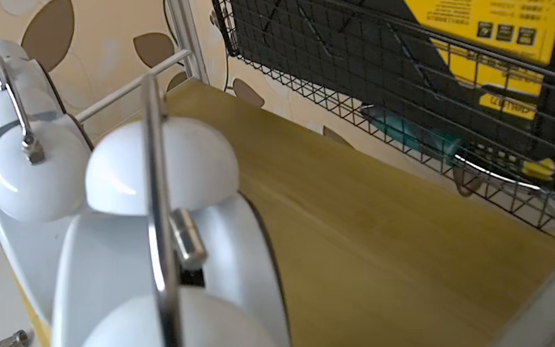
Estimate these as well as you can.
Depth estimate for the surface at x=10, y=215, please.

approx. 13.5 centimetres

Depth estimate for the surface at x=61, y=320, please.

approx. 6.8 centimetres

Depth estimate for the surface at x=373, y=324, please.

approx. 18.7 centimetres

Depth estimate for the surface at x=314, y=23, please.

approx. 29.7 centimetres

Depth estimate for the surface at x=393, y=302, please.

approx. 19.4 centimetres

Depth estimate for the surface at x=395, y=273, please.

approx. 20.5 centimetres

